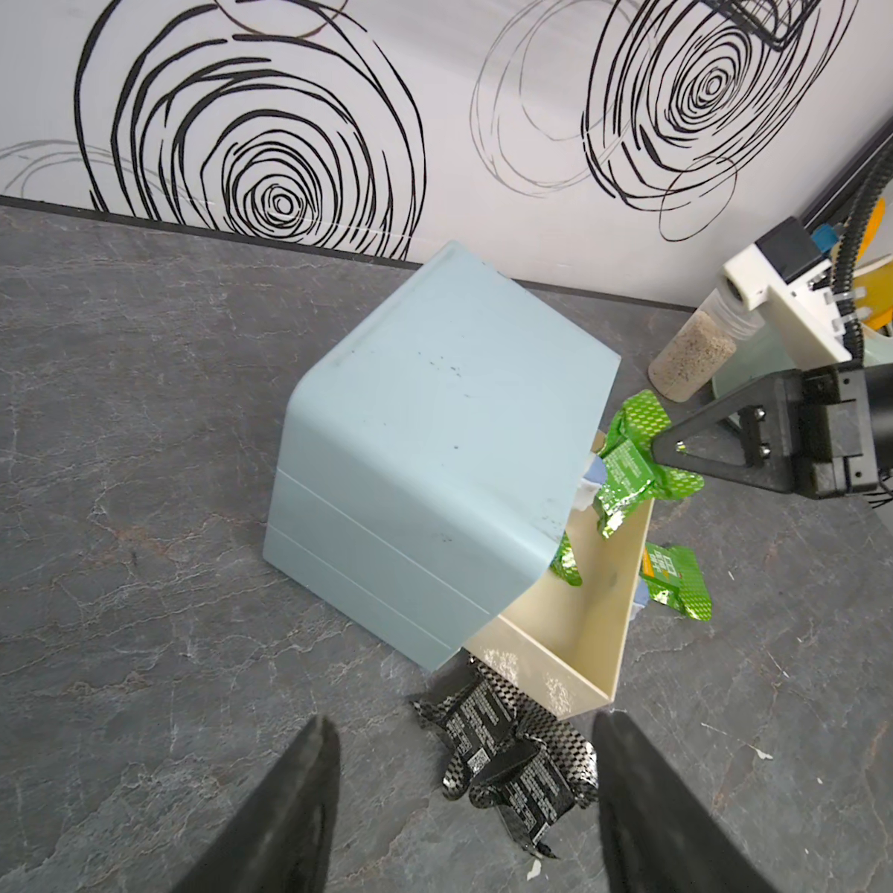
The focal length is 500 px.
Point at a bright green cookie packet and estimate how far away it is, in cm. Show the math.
Location: (672, 574)
Opposite edges: (674, 608), (679, 546)
Span in pixels = √((679 - 674)² + (608 - 546)²) = 62 px
Real span ≈ 5.6 cm
Depth = focal length × real span / span in pixels = 500 × 5.6 / 62 = 45.2 cm
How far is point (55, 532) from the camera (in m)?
0.294
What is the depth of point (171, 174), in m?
0.466
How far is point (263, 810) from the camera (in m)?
0.069
